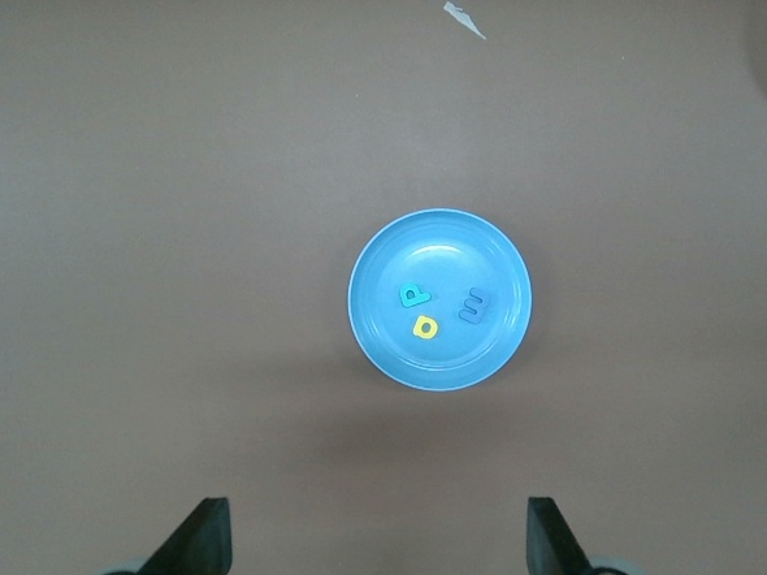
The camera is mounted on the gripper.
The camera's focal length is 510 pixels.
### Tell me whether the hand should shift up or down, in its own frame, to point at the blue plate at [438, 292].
Go up.

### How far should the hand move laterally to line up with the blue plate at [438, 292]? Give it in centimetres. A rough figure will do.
Just about 4 cm right.

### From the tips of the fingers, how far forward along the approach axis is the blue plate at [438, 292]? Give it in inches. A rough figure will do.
Roughly 16 in ahead of the tips.

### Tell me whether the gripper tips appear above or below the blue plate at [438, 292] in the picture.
The gripper tips appear below the blue plate at [438, 292] in the picture.

